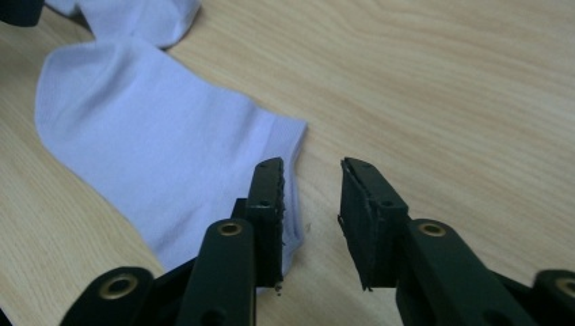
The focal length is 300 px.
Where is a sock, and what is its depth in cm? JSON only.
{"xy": [160, 136], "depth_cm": 15.3}
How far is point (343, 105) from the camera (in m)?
0.156
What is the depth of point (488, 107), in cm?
14.8
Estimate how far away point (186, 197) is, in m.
0.128
